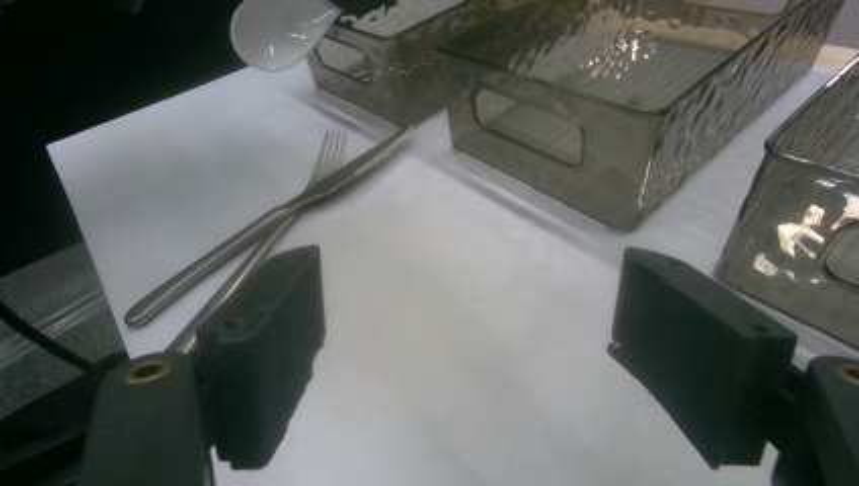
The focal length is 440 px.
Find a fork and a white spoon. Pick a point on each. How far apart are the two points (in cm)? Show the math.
Fork: at (333, 150), depth ~ 35.6 cm
White spoon: at (278, 27), depth ~ 26.5 cm
Offset in the image plane ~ 5.8 cm
Depth offset = 35.6 - 26.5 = 9.1 cm
Distance = sqrt(offset in the image plane**2 + depth offset**2) = sqrt(5.8**2 + 9.1**2) = 10.8 cm
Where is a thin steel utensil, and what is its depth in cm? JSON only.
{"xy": [163, 296], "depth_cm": 26.2}
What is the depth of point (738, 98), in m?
0.258
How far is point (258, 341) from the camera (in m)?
0.065
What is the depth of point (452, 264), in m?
0.252
